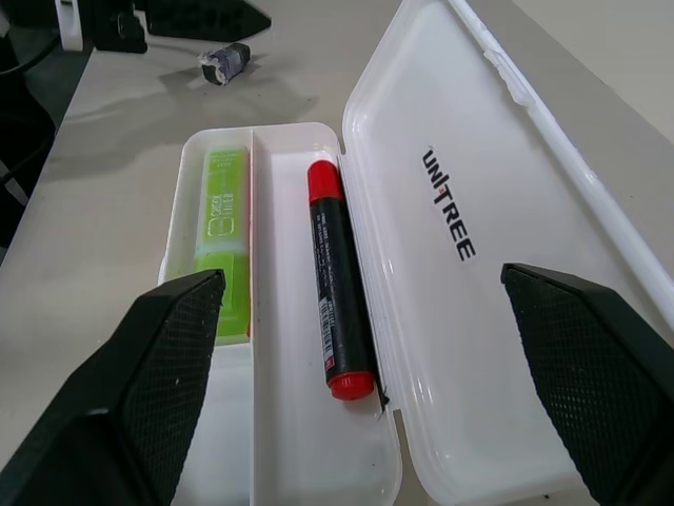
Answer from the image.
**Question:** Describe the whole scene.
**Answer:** A white plastic case with UNITREE printed inside its lid lies open on a light-coloured table. One compartment holds a black marker with red ends, and the other holds a bright green item with a clear middle. Two black textured gripper fingers reach in from the lower corners, and a small worn object and some dark equipment are near the top left.

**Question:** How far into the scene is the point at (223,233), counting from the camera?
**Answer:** around 19.3 cm

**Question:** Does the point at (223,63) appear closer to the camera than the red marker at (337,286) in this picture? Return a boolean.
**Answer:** false

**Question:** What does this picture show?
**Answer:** An open white plastic case holding a red-and-black marker and a green item sits on a pale table, with dark gripper fingers in the foreground.

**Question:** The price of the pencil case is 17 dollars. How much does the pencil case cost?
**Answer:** The pencil case costs 17 dollars.

